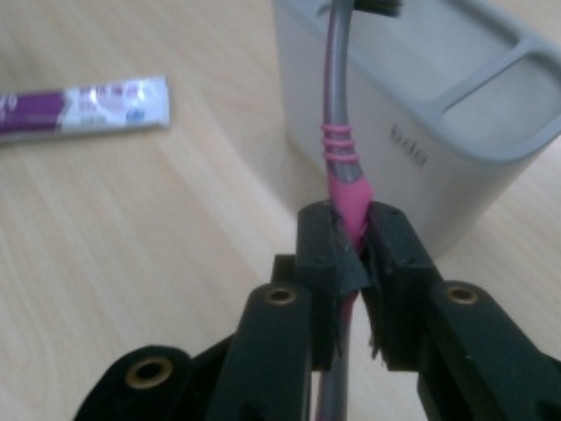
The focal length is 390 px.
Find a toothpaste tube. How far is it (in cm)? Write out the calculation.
Location: (127, 104)
Edge pixels: (48, 92), (53, 136)
Apparent size = √((53 − 48)² + (136 − 92)²) = 44 px
Actual size ≈ 3.0 cm
Depth = focal length × actual size / apparent size = 390 × 3.0 / 44 = 26.6 cm
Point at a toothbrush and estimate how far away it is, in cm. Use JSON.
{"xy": [349, 188], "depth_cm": 9.5}
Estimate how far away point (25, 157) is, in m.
0.268
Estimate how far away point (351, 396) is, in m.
0.205
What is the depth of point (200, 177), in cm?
26.4
